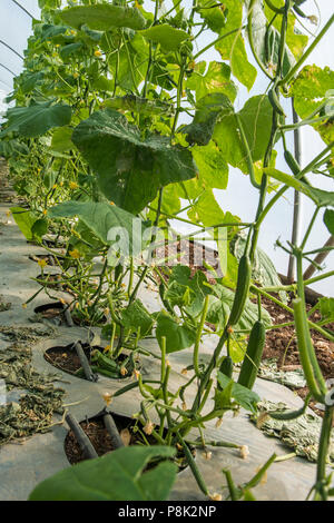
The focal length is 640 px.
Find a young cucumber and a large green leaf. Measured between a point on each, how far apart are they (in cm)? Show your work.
Young cucumber: at (241, 289), depth: about 94.5 cm
Large green leaf: at (113, 477), depth: about 62.8 cm
Difference in the image plane: about 23.6 cm
Depth difference = 94.5 - 62.8 = 31.7 cm
Distance = sqrt(difference in the image plane^2 + depth difference^2) = sqrt(23.6^2 + 31.7^2) = 39.5 cm
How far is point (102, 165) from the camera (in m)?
1.074
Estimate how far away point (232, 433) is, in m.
1.283
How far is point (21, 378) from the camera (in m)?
1.366
